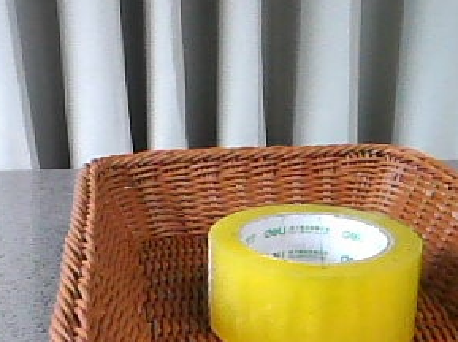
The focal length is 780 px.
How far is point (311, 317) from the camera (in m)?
0.363
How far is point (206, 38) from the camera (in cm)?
76.2
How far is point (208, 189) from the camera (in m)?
0.555
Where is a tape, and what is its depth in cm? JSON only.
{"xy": [312, 284], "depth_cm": 35.8}
